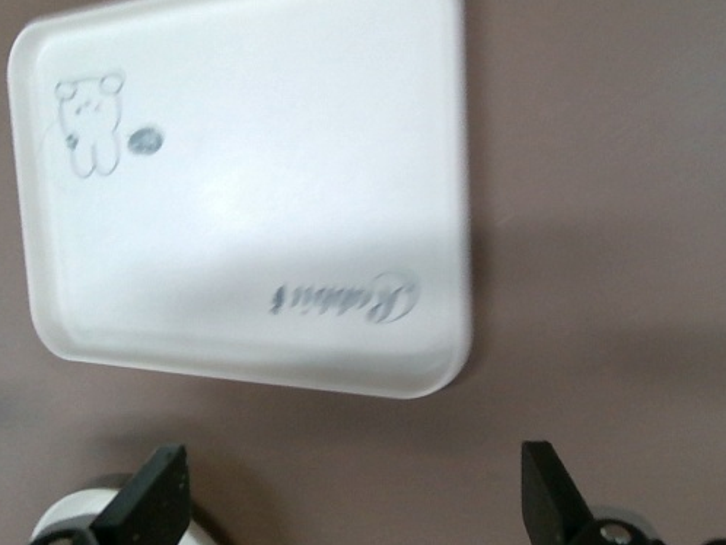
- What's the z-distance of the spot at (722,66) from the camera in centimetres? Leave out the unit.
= 21.8
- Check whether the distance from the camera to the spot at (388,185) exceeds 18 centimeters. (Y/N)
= Y
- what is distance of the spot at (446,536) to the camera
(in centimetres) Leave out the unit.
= 30.4
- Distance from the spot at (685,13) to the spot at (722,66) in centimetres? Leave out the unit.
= 2.7
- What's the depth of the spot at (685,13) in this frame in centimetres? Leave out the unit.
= 22.0
